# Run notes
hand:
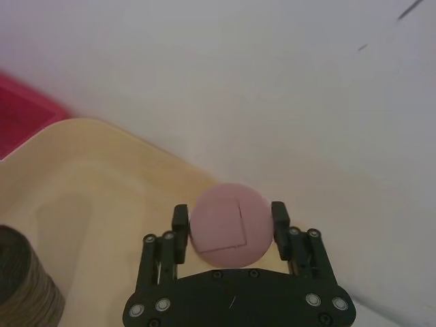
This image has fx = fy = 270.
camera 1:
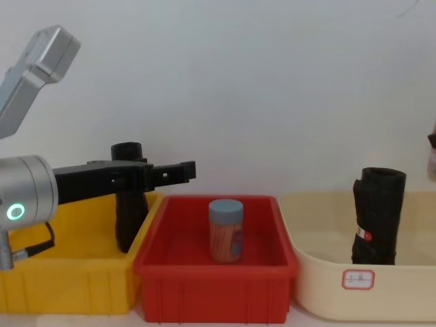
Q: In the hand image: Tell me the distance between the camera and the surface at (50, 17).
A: 26.4 centimetres
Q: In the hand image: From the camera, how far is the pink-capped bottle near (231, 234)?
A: 15.1 centimetres
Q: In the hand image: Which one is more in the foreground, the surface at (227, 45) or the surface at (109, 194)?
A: the surface at (227, 45)
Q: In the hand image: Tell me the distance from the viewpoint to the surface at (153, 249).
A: 14.0 centimetres
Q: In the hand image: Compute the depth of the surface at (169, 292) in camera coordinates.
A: 10.9 centimetres
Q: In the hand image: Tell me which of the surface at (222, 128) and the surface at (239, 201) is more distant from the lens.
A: the surface at (222, 128)
